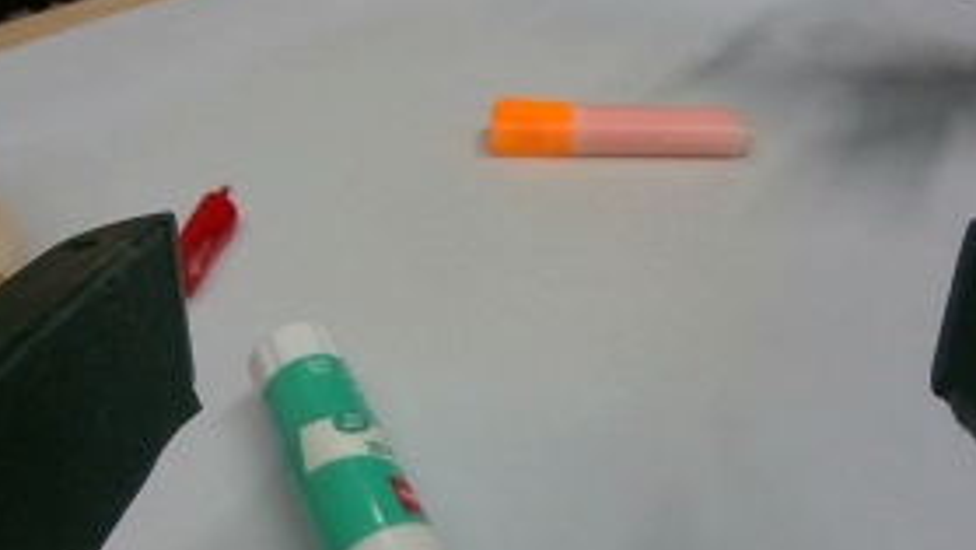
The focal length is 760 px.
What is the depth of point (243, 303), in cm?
25.0
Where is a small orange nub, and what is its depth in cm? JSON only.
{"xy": [529, 120], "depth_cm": 32.9}
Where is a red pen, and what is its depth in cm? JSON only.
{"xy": [208, 229], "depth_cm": 27.0}
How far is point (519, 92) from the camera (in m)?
0.387
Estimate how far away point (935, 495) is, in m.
0.196
